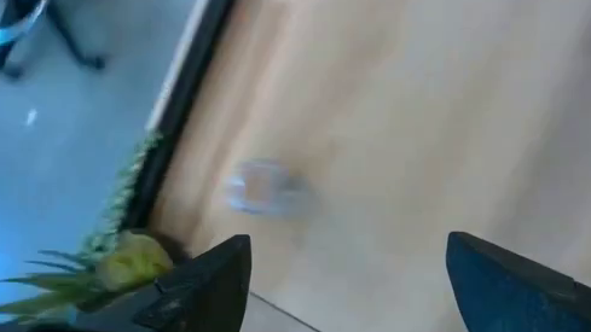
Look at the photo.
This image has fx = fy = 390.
How far does the camera sit from the point at (589, 208)? Answer in inches. -> 11.4 inches
Checking: how far is the point at (503, 124) from the point at (589, 208)? Answer in inches. -> 4.0 inches
Can you tell how far the point at (397, 237) is from the camera? Answer in inches. -> 11.4 inches
The point at (397, 237) and the point at (557, 196): distance? Answer in inches. -> 5.2 inches
Can you tell if the point at (569, 320) is more than 5 inches away from the camera? Reply YES or NO. -> NO
What is the distance between the camera and the point at (557, 196)? Answer in inches. -> 11.7 inches
Distance between the point at (221, 99) and the point at (435, 193) please
Answer in inches. -> 8.8 inches
